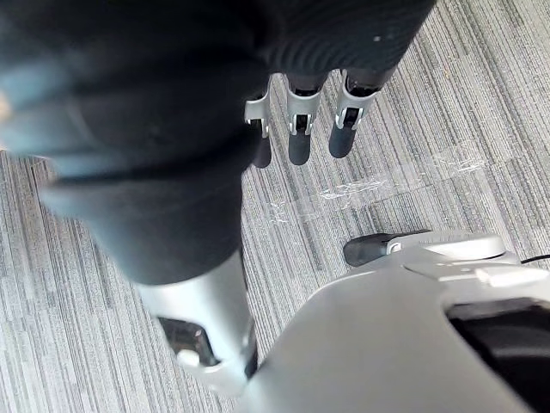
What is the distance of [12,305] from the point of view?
93.2 centimetres

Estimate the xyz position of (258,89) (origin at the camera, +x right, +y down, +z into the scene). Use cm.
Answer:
(-0.2, -3.1, 6.4)

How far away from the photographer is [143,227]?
0.049m

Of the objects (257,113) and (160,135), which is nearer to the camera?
(160,135)

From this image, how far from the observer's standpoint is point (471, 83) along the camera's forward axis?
0.531m

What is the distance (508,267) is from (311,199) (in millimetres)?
479

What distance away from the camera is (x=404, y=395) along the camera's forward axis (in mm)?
63

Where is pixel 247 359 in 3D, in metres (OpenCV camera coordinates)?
(-0.006, 0.044, 0.080)

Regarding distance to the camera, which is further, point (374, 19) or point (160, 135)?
point (374, 19)

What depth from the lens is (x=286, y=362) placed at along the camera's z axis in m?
0.083

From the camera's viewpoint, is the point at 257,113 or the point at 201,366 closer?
the point at 201,366

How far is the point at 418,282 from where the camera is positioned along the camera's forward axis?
119 mm

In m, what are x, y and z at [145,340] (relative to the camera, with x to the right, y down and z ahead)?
(-0.344, 0.348, 0.733)

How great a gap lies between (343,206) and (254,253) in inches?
9.44

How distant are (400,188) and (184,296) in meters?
0.590

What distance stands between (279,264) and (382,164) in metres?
0.325

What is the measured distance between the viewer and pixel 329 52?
73 mm

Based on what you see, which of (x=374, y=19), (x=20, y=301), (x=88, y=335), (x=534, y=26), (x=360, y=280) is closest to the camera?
(x=374, y=19)

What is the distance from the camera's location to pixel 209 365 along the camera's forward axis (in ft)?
0.247

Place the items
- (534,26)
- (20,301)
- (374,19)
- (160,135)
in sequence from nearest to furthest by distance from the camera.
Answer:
1. (160,135)
2. (374,19)
3. (534,26)
4. (20,301)

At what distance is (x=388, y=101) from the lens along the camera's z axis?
0.572 m

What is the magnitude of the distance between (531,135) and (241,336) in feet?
2.309

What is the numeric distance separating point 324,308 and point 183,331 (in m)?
0.067
